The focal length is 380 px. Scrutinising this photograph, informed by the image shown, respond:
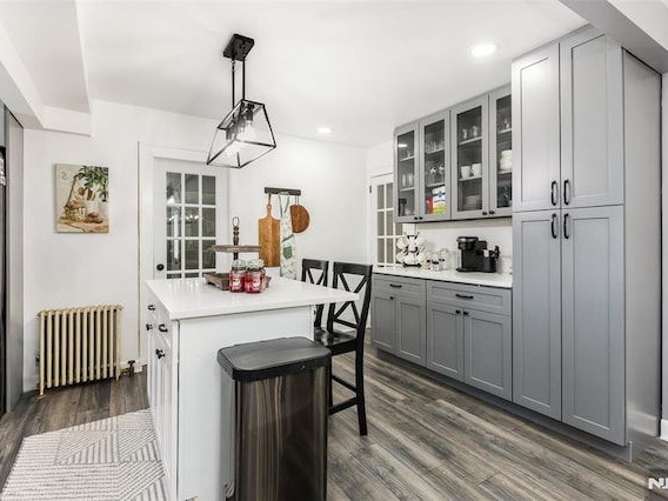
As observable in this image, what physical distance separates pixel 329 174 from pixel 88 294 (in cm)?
285

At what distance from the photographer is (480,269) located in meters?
3.35

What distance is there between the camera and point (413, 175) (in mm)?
3869

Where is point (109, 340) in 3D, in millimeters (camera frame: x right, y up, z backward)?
(-1907, -767, -3275)

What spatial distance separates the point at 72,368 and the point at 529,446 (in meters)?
3.39

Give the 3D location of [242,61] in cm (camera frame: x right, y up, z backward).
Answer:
(-61, 127, -257)

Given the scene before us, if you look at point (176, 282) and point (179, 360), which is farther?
point (176, 282)

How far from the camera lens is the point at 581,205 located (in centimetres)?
216

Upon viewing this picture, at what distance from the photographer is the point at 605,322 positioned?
6.78 feet

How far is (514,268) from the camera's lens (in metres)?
2.54

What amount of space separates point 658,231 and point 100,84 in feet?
13.2

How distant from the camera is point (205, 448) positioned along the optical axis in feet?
5.42

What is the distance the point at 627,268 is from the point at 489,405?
4.41 feet

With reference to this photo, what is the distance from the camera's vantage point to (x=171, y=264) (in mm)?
3771

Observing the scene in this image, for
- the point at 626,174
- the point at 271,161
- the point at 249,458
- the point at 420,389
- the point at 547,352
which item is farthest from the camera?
the point at 271,161

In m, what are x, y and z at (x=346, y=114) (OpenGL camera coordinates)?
(0.12, 1.34, -3.73)

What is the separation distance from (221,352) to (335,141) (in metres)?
3.61

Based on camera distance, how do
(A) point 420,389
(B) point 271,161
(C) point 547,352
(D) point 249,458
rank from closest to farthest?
(D) point 249,458
(C) point 547,352
(A) point 420,389
(B) point 271,161

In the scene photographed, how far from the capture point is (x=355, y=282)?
506 cm

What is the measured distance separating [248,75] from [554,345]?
2.83 metres

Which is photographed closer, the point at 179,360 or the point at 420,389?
the point at 179,360

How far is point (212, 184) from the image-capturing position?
4024mm
